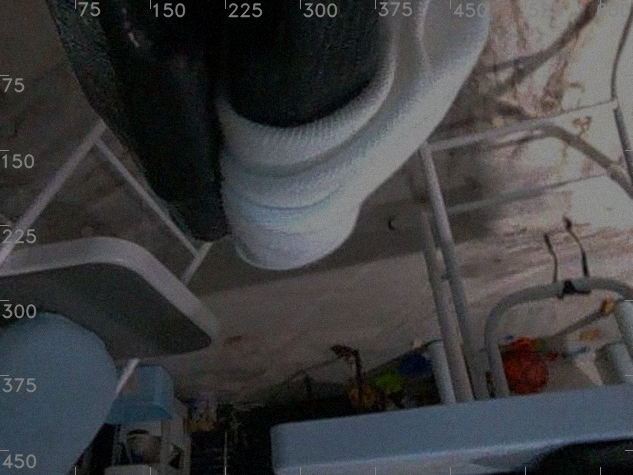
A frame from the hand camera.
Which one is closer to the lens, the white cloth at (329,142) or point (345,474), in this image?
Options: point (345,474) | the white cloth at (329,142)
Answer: the white cloth at (329,142)
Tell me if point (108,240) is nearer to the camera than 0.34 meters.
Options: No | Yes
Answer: No
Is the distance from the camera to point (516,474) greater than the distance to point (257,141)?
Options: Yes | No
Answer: Yes
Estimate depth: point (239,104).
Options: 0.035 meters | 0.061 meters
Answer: 0.061 meters
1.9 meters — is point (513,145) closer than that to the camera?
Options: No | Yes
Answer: Yes
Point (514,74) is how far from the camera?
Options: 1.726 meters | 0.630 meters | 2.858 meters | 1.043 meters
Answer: 1.043 meters
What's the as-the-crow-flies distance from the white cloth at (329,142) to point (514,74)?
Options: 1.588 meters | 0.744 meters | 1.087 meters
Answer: 1.087 meters
